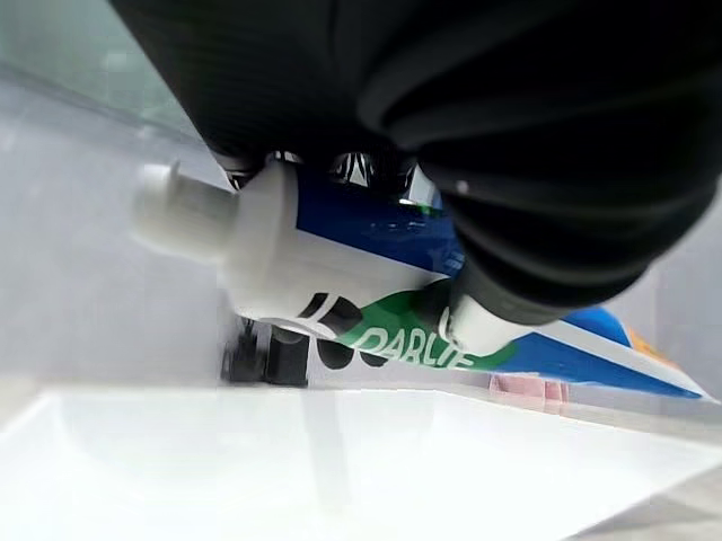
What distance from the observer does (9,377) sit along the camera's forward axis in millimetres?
345

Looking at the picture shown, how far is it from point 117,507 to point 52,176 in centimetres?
36.6

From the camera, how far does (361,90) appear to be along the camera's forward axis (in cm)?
6.5

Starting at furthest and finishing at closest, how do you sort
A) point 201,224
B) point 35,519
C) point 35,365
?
point 35,365 → point 35,519 → point 201,224

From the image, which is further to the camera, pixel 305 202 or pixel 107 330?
pixel 107 330

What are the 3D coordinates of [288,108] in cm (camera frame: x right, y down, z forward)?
(-1.8, -4.1, 7.9)

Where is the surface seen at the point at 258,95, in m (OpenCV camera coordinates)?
(-0.023, -0.042, 0.075)

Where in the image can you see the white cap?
(182,213)

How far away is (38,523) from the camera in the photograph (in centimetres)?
15.5

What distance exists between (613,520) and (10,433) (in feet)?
1.127

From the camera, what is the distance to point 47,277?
1.228ft

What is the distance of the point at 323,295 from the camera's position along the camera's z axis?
4.15 inches

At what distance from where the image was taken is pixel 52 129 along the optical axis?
0.385 metres

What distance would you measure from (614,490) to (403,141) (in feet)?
0.666

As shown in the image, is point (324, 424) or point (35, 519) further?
point (324, 424)

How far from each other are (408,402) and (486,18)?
19.29 inches

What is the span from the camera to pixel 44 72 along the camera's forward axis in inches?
14.95

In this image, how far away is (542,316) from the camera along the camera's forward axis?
78 millimetres
